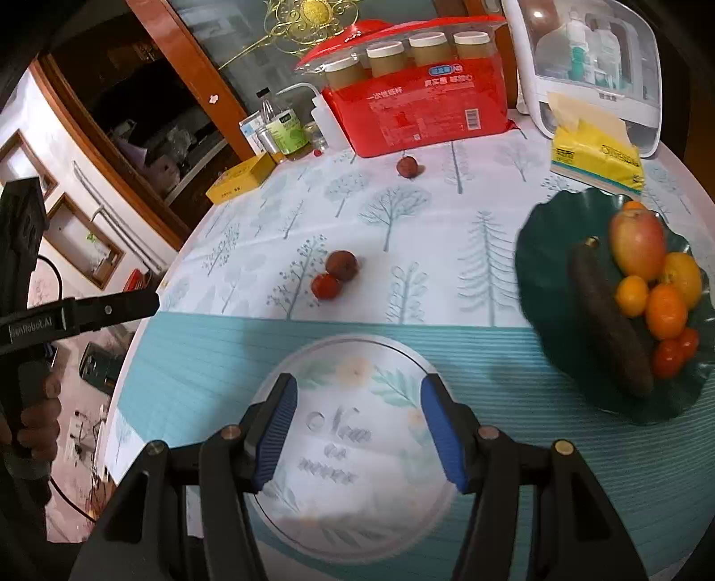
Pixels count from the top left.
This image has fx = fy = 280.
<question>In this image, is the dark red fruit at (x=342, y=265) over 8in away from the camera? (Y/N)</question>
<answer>Y</answer>
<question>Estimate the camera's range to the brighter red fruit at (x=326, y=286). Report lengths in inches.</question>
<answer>About 10.7in from the camera.</answer>
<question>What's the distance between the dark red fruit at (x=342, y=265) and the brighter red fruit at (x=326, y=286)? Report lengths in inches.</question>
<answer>I get 1.0in.</answer>
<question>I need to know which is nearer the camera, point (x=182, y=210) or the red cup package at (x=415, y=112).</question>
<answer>I'd say the red cup package at (x=415, y=112).</answer>
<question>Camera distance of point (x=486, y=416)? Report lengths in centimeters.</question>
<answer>About 17.1cm from the camera.</answer>
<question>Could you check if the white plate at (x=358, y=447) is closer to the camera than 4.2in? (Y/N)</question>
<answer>N</answer>
